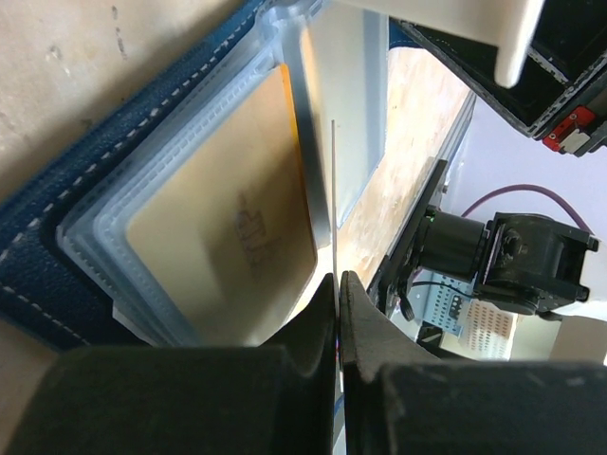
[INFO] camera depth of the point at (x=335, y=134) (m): 0.135
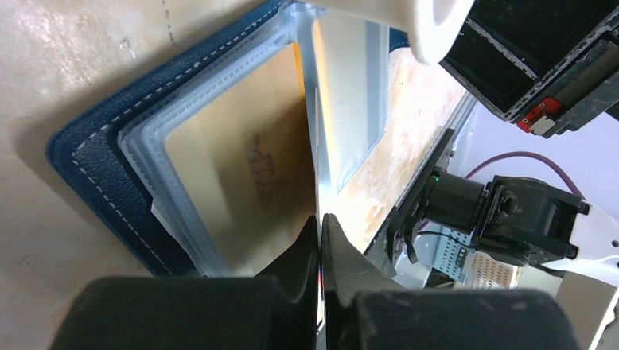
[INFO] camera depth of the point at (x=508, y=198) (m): 0.343
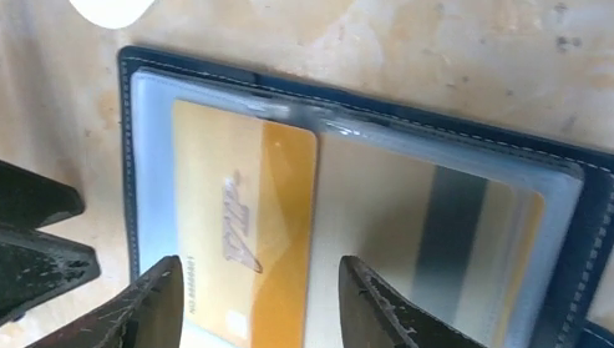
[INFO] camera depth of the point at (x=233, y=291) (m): 0.197
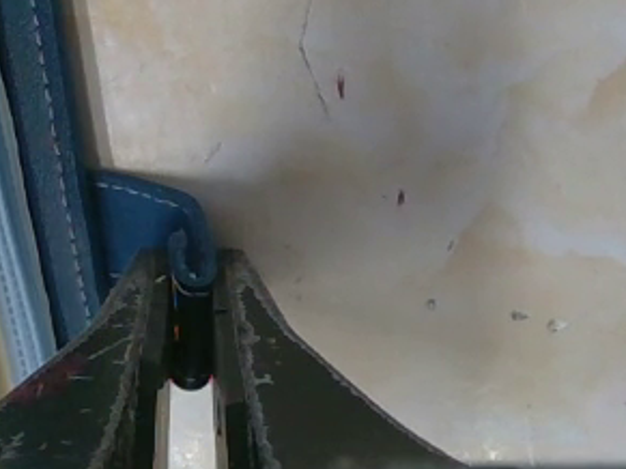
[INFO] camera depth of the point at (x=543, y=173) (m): 0.132
